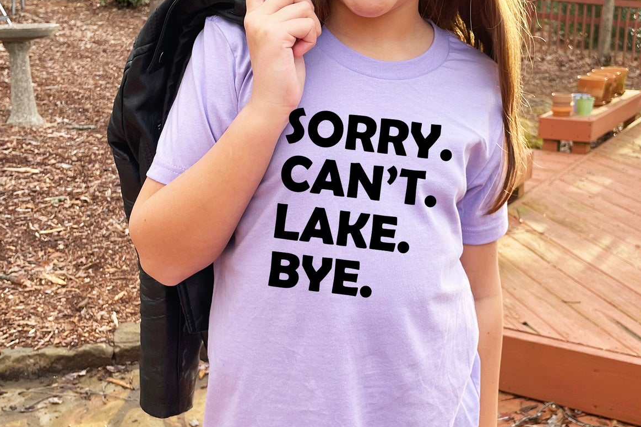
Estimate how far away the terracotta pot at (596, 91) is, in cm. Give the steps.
Endpoints: (577, 83), (611, 83)
True size ~ 25.3 cm
Size in the image = 611 - 577 = 34 px
Focal length ~ 810 px
Distance = focal length * true size / size in the image = 810 * 25.3 / 34 = 602.7 cm
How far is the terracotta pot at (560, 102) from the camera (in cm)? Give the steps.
Endpoints: (562, 91), (562, 116)
True size ~ 17.0 cm
Size in the image = 116 - 91 = 25 px
Distance = focal length * true size / size in the image = 810 * 17.0 / 25 = 550.8 cm
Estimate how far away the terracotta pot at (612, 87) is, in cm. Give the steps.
Endpoints: (607, 66), (607, 102)
True size ~ 27.9 cm
Size in the image = 102 - 66 = 36 px
Distance = focal length * true size / size in the image = 810 * 27.9 / 36 = 627.8 cm
